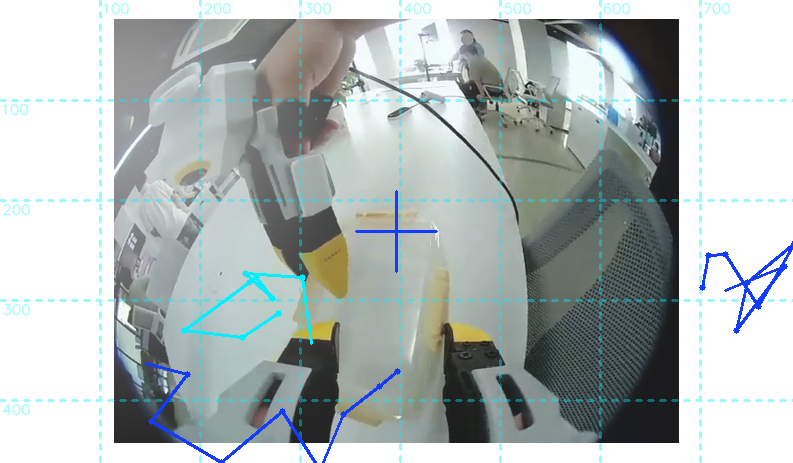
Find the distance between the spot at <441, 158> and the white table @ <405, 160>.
approx. 8 cm
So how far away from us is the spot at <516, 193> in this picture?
approx. 140 cm
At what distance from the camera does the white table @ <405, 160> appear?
approx. 38 cm
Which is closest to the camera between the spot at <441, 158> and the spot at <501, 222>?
the spot at <501, 222>
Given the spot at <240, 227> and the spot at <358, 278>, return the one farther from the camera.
the spot at <240, 227>
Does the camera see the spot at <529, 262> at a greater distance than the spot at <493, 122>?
no
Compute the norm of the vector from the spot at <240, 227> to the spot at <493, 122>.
approx. 339 cm
